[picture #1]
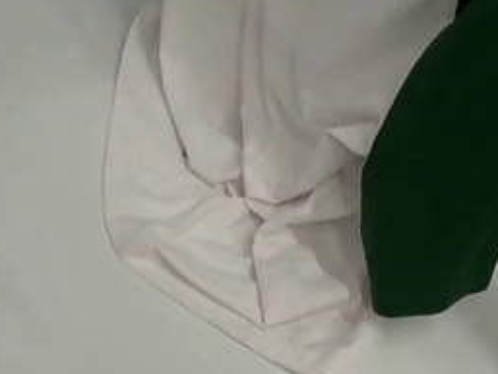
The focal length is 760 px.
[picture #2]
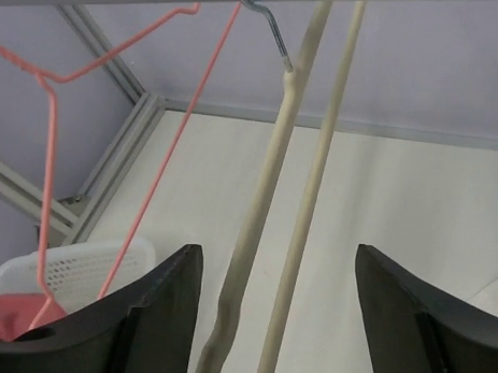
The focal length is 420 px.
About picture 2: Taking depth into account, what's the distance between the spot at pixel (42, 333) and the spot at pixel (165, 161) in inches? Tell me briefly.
28.6 inches
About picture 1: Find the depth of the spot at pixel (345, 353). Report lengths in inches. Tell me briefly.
Close to 22.9 inches.
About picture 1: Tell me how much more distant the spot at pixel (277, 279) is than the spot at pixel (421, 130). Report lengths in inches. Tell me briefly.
Just about 3.7 inches.
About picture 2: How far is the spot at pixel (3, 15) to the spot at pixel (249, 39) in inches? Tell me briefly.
Approximately 14.5 inches.
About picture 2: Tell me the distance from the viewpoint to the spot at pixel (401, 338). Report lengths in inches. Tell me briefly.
Roughly 3.5 inches from the viewpoint.
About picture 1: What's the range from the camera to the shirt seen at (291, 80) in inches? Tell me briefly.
Approximately 24.0 inches.
